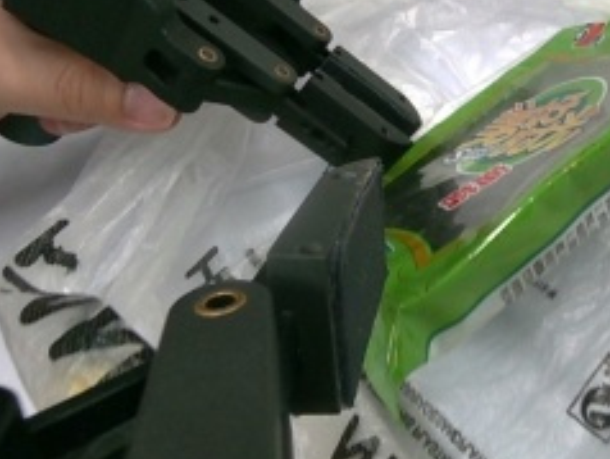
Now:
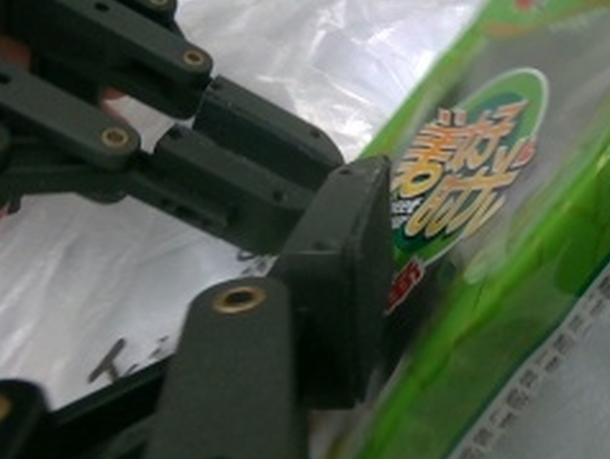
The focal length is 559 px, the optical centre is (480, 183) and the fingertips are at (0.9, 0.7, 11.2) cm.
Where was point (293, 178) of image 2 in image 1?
[393, 122]
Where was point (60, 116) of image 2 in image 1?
[250, 51]
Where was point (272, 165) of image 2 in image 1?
[380, 111]
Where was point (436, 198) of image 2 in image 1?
[513, 141]
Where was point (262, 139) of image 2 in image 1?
[368, 95]
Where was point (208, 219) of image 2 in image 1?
[334, 140]
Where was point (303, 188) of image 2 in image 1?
[399, 130]
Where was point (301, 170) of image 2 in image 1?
[393, 118]
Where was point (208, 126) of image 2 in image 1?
[331, 76]
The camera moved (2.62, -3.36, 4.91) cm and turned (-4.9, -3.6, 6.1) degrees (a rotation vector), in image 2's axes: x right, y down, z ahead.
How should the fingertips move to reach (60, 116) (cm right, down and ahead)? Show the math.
Same point in image 1: (250, 51)
Lens distortion: small
With the camera's turn undone = (250, 51) rotated by (4.9, 3.6, -6.1) degrees = (270, 27)
Parallax in x = 270 - 60 = 210 px
Pixels from centre = 270 - 480 = -210 px
Depth = (focal length * move right - pixels from centre * move ahead) / parallax = (559 * 2.62 - (-210) * 4.91) / 210 = (1464.58 - (-1031.1)) / 210 = 2495.68 / 210 = 11.9 cm
Right of the camera: about -9.1 cm
Down from the camera: about -1.4 cm
From the fingertips = (right, down, depth) - fingertips = (-9.1, -1.4, 11.9) - (0.9, 0.7, 11.2) = (-10.0, -2.1, 0.7) cm
Between the fingers? no
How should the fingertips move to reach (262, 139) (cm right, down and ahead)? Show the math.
Same point in image 1: (368, 95)
Lens distortion: small
With the camera's turn undone = (368, 95) rotated by (4.9, 3.6, -6.1) degrees = (391, 57)
Parallax in x = 391 - 262 = 129 px
Pixels from centre = 391 - 480 = -89 px
Depth = (focal length * move right - pixels from centre * move ahead) / parallax = (559 * 2.62 - (-89) * 4.91) / 129 = (1464.58 - (-436.99)) / 129 = 1901.57 / 129 = 14.7 cm
Right of the camera = (x - centre x) * depth / focal length = (262 - 480) * 14.7 / 559 = -5.7 cm
Down from the camera = (y - centre y) * depth / focal length = (139 - 183) * 14.7 / 559 = -1.2 cm
From the fingertips = (right, down, depth) - fingertips = (-5.7, -1.2, 14.7) - (0.9, 0.7, 11.2) = (-6.6, -1.9, 3.5) cm
Between the fingers? no
